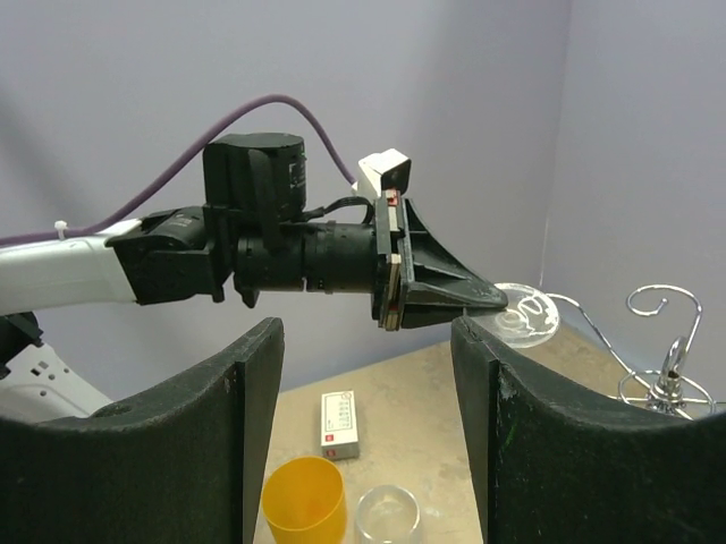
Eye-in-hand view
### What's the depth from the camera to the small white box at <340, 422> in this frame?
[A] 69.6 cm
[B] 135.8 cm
[A]

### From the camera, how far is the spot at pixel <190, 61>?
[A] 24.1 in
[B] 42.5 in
[A]

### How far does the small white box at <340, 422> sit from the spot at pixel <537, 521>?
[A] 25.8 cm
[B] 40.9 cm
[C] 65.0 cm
[C]

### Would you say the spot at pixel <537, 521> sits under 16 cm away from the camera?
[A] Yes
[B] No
[A]

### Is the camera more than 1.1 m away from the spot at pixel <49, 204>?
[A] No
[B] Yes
[A]

